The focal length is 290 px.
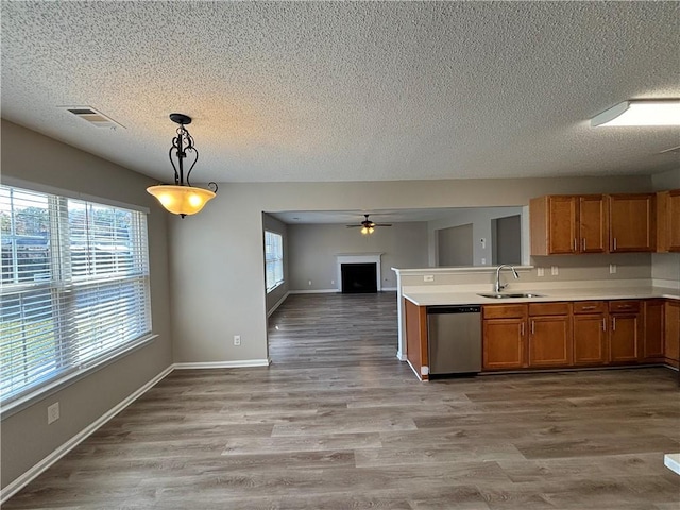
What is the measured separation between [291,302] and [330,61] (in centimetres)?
775

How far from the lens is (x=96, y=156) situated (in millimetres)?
2664

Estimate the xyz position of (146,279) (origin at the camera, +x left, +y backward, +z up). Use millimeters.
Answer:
(2212, -3336, -285)

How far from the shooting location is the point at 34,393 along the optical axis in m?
2.02

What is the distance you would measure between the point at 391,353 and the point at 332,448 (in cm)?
221

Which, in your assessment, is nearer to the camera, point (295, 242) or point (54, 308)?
point (54, 308)

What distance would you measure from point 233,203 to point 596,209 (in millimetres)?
4563

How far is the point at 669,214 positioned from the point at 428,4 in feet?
14.1

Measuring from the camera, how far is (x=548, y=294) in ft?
12.0

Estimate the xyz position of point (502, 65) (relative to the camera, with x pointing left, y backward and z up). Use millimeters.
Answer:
(-801, -1445, 938)

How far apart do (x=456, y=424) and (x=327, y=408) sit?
115 cm

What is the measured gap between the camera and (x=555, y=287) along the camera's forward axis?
155 inches

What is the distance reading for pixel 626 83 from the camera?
5.33 ft

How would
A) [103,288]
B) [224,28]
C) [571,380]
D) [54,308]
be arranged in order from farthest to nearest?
[571,380], [103,288], [54,308], [224,28]

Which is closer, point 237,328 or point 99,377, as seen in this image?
point 99,377

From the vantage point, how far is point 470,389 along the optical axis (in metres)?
3.09

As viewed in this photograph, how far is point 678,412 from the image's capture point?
255 centimetres

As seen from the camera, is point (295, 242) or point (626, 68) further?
point (295, 242)

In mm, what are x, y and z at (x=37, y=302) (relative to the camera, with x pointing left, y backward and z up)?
(2159, -2088, -338)

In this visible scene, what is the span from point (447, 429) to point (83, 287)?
10.7 ft

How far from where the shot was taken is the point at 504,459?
2.05 meters

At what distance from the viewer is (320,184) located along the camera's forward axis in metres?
3.83

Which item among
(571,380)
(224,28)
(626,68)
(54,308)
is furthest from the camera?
(571,380)
